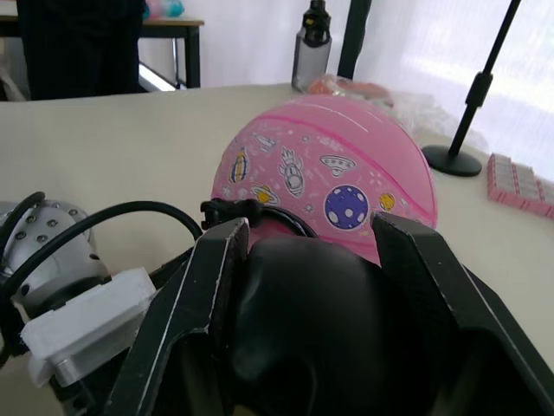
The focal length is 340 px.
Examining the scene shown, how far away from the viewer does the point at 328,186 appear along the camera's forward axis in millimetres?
206

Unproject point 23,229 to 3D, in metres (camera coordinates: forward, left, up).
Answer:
(0.203, 0.154, -0.015)

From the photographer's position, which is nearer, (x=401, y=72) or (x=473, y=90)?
(x=473, y=90)

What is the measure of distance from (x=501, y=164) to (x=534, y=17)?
31.3cm

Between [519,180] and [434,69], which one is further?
[434,69]

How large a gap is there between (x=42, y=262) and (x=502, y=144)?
0.843 meters

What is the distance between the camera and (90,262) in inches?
8.08

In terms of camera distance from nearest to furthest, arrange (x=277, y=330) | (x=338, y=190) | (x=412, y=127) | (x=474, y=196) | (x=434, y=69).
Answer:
(x=277, y=330) → (x=338, y=190) → (x=474, y=196) → (x=412, y=127) → (x=434, y=69)

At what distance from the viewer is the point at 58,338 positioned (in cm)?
13.3

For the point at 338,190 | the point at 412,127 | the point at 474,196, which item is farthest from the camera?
the point at 412,127

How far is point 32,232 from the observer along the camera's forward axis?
0.666 ft

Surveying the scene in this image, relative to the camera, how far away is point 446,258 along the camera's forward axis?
0.219 feet

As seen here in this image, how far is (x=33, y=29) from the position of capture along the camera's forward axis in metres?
0.898

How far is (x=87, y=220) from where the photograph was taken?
186 millimetres

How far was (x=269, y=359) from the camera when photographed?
2.38 inches

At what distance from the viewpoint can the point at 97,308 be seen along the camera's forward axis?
5.58 inches

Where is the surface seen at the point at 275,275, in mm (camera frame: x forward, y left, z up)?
(71, 0, -15)

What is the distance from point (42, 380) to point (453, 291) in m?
0.179

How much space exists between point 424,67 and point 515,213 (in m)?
0.505

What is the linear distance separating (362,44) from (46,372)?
1.033 meters

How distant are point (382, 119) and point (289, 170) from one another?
3.14 inches

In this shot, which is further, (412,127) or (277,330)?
(412,127)

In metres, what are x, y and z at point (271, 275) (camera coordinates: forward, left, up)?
(0.071, 0.001, -0.015)
